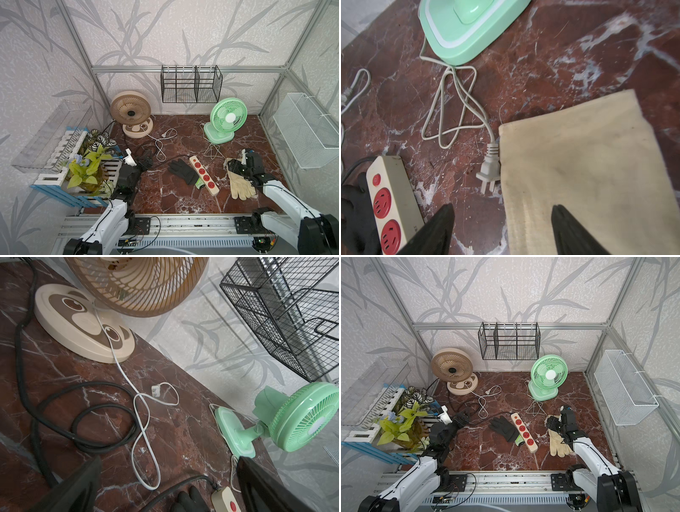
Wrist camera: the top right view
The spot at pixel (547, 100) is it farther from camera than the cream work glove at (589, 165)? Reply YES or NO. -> YES
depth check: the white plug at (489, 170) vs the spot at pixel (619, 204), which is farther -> The white plug at (489, 170)
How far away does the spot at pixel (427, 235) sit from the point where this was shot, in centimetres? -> 6.5 centimetres
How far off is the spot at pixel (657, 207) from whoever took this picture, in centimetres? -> 11.0 centimetres
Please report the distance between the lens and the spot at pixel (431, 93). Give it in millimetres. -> 237 millimetres
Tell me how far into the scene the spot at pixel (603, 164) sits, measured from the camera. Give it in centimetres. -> 12.7 centimetres
